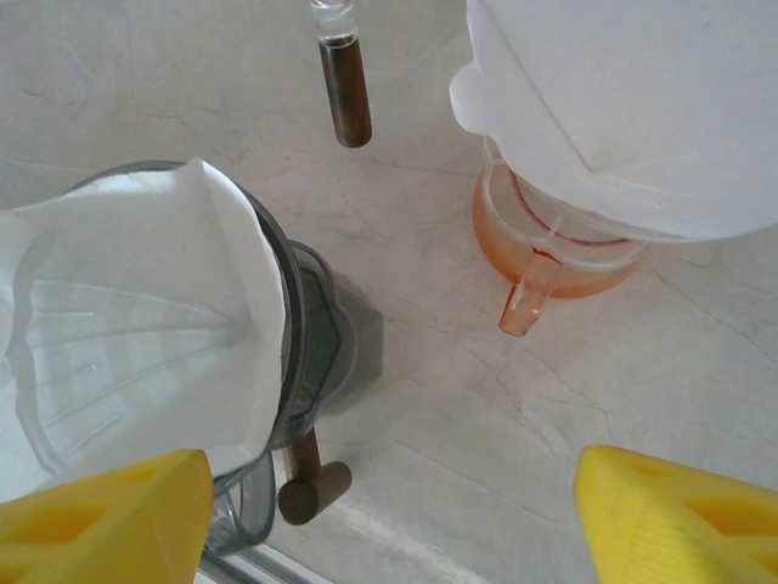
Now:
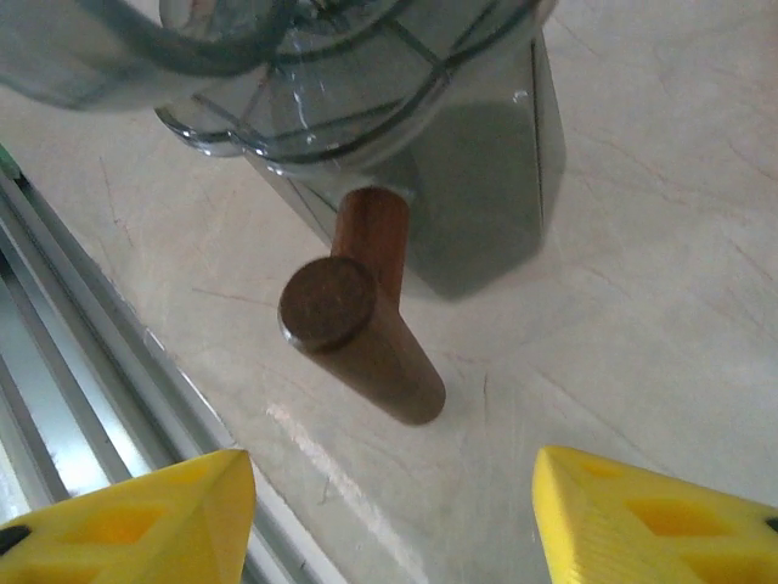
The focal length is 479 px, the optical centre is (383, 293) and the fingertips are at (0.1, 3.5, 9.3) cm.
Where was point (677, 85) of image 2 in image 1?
[432, 259]
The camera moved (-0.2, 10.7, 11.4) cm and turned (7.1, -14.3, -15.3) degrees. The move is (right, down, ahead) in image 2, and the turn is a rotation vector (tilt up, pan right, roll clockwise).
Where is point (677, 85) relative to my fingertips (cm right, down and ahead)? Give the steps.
In image 1: (432, 259)
Lens distortion: small
Without the rotation = (432, 259) rotated by (-7.1, 14.3, 15.3) degrees = (557, 349)
Disparity in y = 349 - 85 = 264 px
Pixels from centre = 349 - 293 = 56 px
Depth = (focal length · move down - pixels from centre · move ahead) / disparity = (479 · 10.7 - 56 · 11.4) / 264 = (5125.3 - 638.4) / 264 = 4486.9 / 264 = 17.0 cm
Right of the camera ≈ 10.6 cm
Down from the camera ≈ -7.5 cm
Offset = (right, down, depth) - fingertips = (10.6, -7.5, 17.0) - (0.1, 3.5, 9.3) = (10.5, -11.0, 7.7) cm
Between the fingers? no
